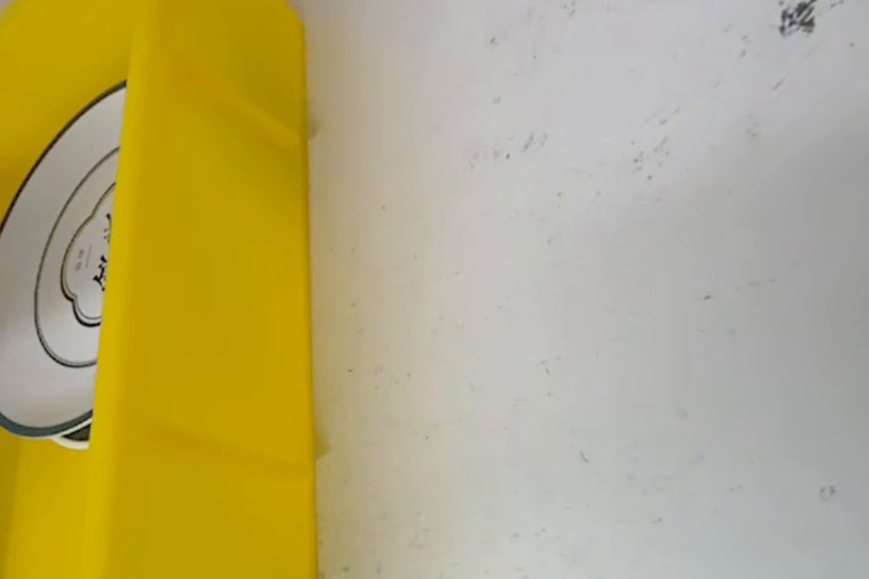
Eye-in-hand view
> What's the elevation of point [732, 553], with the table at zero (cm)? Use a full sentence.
Point [732, 553] is 0.0 cm above the table.
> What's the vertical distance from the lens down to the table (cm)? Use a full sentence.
The lens's height over the table is 23.6 cm.
